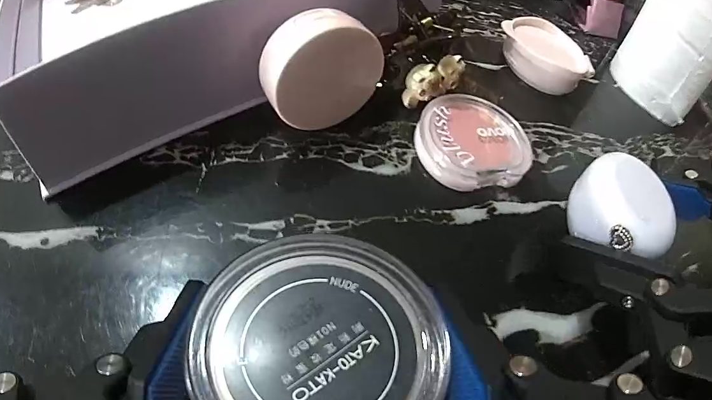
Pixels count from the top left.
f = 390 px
Prompt: With columns numbered from the left edge, is the column shift that would bring the pink blush compact to the centre negative or positive?
Response: Negative

Prompt: In standard pixel coordinates, does the pink blush compact have a smaller x-coordinate than the black lid?
Response: No

Prompt: Towing the pink blush compact and the black lid away from the lens together, is the pink blush compact the trailing one?
Response: No

Prompt: With only the camera's flash as light, would the pink blush compact receive more flash light than the black lid?
Response: No

